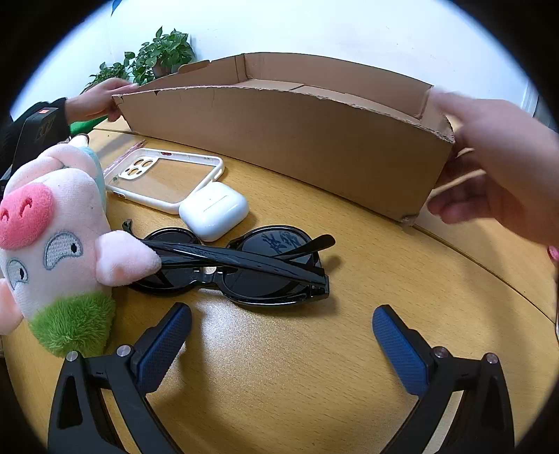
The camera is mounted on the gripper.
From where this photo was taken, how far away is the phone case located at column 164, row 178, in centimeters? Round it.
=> 18
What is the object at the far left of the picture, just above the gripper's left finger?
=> A pink plush pig toy
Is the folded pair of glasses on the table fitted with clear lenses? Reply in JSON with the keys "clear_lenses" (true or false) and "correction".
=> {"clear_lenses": false, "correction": "The glasses have dark lenses; they are black sunglasses."}
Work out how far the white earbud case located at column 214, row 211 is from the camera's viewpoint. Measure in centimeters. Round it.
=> 13
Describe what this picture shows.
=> A gripper with two blue-padded fingers faces a wooden table holding a plush toy, sunglasses, a small white case and a phone case, while hands hold an open cardboard box behind them.
